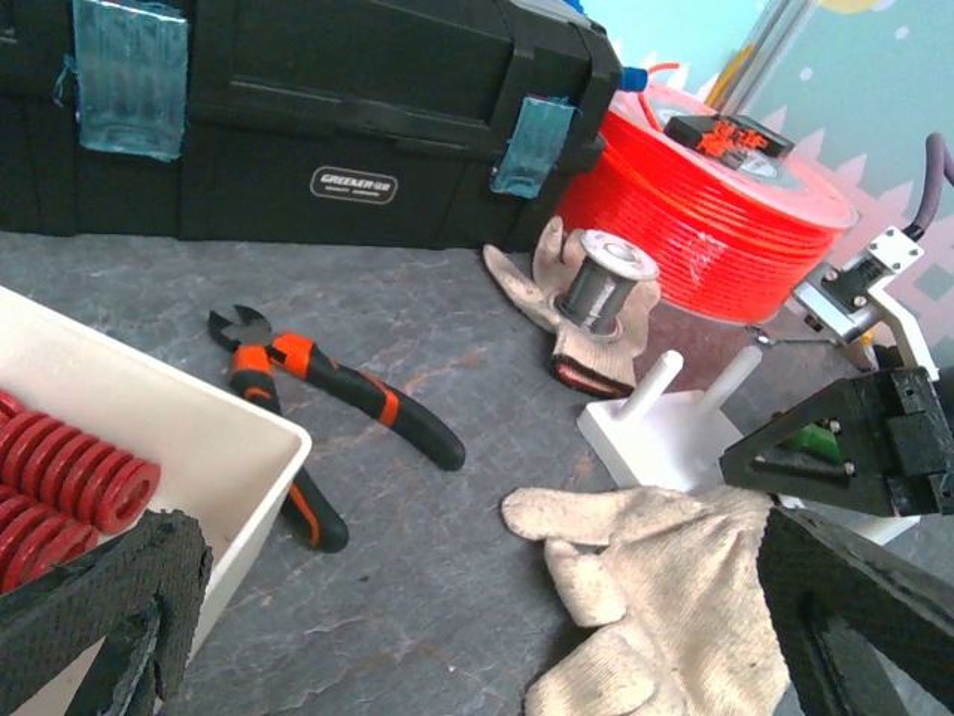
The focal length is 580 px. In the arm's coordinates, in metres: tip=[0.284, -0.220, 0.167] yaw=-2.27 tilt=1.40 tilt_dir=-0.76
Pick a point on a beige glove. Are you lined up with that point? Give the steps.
Beige glove: at (683, 645)
Where the gripper would land if it went straight down: below the image
Gap right in the image ≈ 0.147 m
Gap up in the image ≈ 0.086 m
Image right, in the arm's axes = (cos(yaw), sin(yaw)) = (cos(-2.27), sin(-2.27)) = (-0.644, -0.765)
Image up, in the arm's axes = (-sin(yaw), cos(yaw)) = (0.765, -0.644)
Move = gap right × image right + gap up × image up = 0.147 × (-0.644, -0.765) + 0.086 × (0.765, -0.644) = (-0.029, -0.168) m
New position = tip + move = (0.284, -0.220) + (-0.029, -0.168) = (0.255, -0.388) m
Length of the move = √((-0.029)² + (-0.168)²) = 0.170 m
Lined up (within 0.02 m)? 0.170 ≥ 0.02, so no
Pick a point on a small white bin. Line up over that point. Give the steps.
Small white bin: at (230, 458)
Where the gripper would land if it went straight down: below the image
Gap right in the image ≈ -0.069 m
Gap up in the image ≈ 0.098 m
Image right, in the arm's axes = (cos(yaw), sin(yaw)) = (cos(-2.27), sin(-2.27)) = (-0.644, -0.765)
Image up, in the arm's axes = (-sin(yaw), cos(yaw)) = (0.765, -0.644)
Move = gap right × image right + gap up × image up = -0.069 × (-0.644, -0.765) + 0.098 × (0.765, -0.644) = (0.119, -0.010) m
New position = tip + move = (0.284, -0.220) + (0.119, -0.010) = (0.403, -0.230) m
Length of the move = √(0.119² + (-0.010)²) = 0.119 m
Lined up to begin with (within 0.02 m)? 0.119 ≥ 0.02, so no
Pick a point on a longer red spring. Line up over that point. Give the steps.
Longer red spring: at (54, 463)
Where the gripper would land if it went straight down: below the image
Gap right in the image ≈ -0.127 m
Gap up in the image ≈ 0.087 m
Image right, in the arm's axes = (cos(yaw), sin(yaw)) = (cos(-2.27), sin(-2.27)) = (-0.644, -0.765)
Image up, in the arm's axes = (-sin(yaw), cos(yaw)) = (0.765, -0.644)
Move = gap right × image right + gap up × image up = -0.127 × (-0.644, -0.765) + 0.087 × (0.765, -0.644) = (0.148, 0.041) m
New position = tip + move = (0.284, -0.220) + (0.148, 0.041) = (0.432, -0.179) m
Length of the move = √(0.148² + 0.041²) = 0.154 m
Lined up to begin with (within 0.02 m)? 0.154 ≥ 0.02, so no
